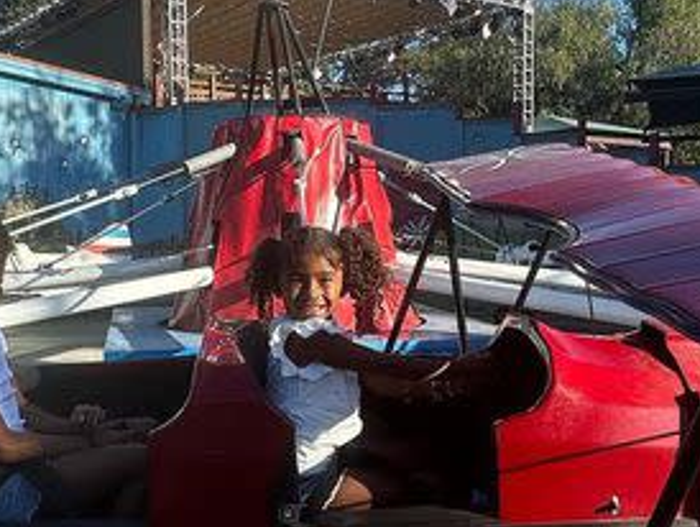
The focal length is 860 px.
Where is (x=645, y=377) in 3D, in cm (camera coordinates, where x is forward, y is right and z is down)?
(263, 88, 34)

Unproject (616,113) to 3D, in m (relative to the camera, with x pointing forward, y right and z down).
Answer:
(29.93, 9.03, -5.08)

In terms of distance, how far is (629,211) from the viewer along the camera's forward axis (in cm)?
220

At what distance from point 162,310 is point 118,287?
1659 mm

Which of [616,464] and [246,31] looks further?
[246,31]

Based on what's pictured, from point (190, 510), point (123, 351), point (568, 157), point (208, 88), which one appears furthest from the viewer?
point (208, 88)

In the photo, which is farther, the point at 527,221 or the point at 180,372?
the point at 180,372

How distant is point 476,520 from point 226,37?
19.8m

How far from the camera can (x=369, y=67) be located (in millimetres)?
27104

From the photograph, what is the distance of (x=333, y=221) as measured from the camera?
7072mm

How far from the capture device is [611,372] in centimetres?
260

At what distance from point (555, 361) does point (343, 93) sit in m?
17.3

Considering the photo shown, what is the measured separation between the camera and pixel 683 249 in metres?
1.74

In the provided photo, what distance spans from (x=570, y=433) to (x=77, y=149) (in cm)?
1346

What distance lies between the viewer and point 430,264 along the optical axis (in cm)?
957

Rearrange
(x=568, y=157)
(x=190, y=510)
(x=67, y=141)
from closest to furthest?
(x=190, y=510) < (x=568, y=157) < (x=67, y=141)

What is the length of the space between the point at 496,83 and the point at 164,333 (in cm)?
2279

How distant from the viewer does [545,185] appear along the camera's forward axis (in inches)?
108

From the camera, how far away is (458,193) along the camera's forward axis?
3064 millimetres

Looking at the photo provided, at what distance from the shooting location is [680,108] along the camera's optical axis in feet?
45.5

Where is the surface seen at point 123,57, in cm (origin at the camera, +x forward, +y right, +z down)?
(1984, -530, -479)

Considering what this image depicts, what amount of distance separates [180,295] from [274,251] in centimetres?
574
